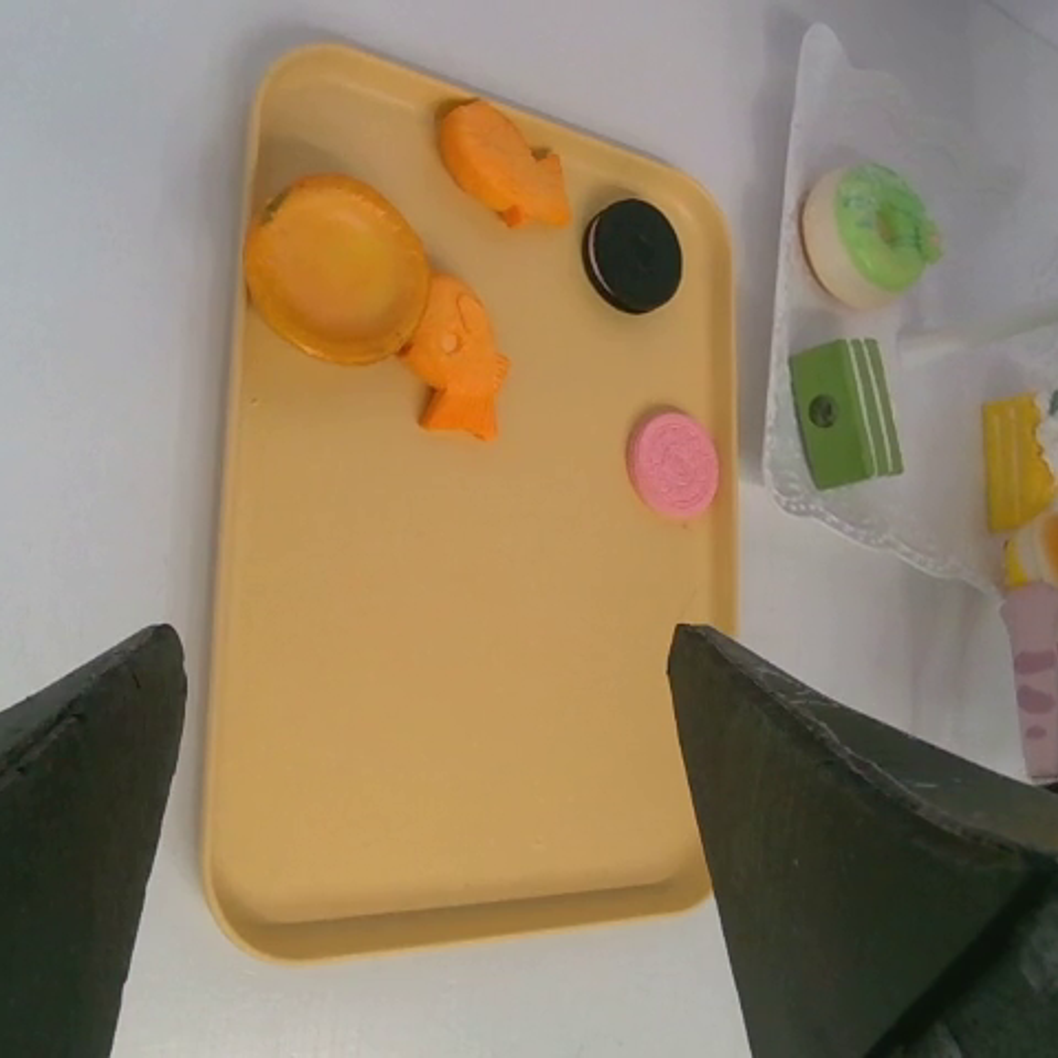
Which direction should a lid resting on the green donut be shifted in the image to cover the pink round at x=675, y=468 instead, left or right? Left.
If the box drawn around the orange-topped pastry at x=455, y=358 is expanded until it covers the green donut too, which vertical edge of the box stays where it was, the right or left one? Left.
If a detector's box for the pink round at x=675, y=468 landed squarely on the orange-topped pastry, is the box displaced to the right or left of where it belongs? Left.
Would it be wrong to say the green square cake is in the left half of the picture? Yes.
Suppose a robot must pull the green square cake, not push it, so it ends up further off-centre in the image. Which side of the green square cake should the gripper hold, left or right? Right.
